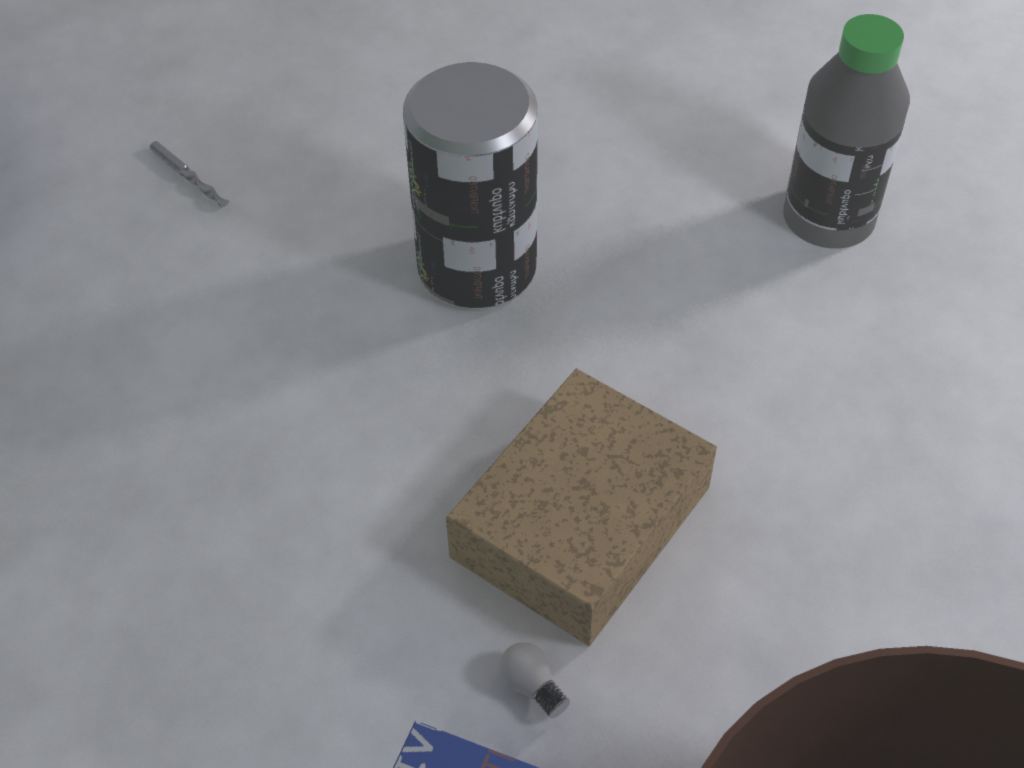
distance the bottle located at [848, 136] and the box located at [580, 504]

About 24.3 cm, straight-line.

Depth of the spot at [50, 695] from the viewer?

Estimated at 63.9 cm.

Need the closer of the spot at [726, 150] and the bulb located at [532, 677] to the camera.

The bulb located at [532, 677], by the look of it.

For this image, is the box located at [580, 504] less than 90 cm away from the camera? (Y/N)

Y

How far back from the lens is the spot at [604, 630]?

I'd estimate 65.6 cm.

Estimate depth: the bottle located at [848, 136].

73.0 cm or so.

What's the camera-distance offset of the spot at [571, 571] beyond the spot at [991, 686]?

The spot at [571, 571] is 9.9 cm farther back.

